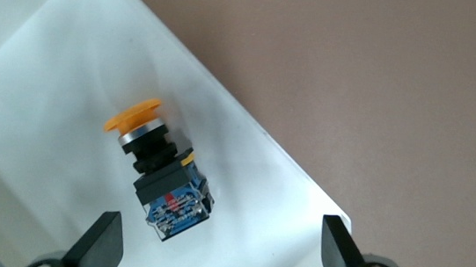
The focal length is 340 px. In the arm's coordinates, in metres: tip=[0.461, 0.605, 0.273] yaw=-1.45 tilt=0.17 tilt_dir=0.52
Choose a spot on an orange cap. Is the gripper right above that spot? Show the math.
Orange cap: at (141, 114)
Where the gripper would land: (238, 188)
Offset right in the image ≈ -0.059 m
Offset up in the image ≈ 0.052 m
Image right, in the arm's axes = (cos(yaw), sin(yaw)) = (cos(-1.45), sin(-1.45)) = (0.121, -0.993)
Image up, in the arm's axes = (-sin(yaw), cos(yaw)) = (0.993, 0.121)
Move = offset right × image right + offset up × image up = -0.059 × (0.121, -0.993) + 0.052 × (0.993, 0.121) = (0.044, 0.065) m
Goal = tip + move = (0.461, 0.605) + (0.044, 0.065) = (0.505, 0.670) m
Length of the move = √(0.044² + 0.065²) = 0.078 m
Lined up (within 0.02 m)? 0.078 ≥ 0.02, so no
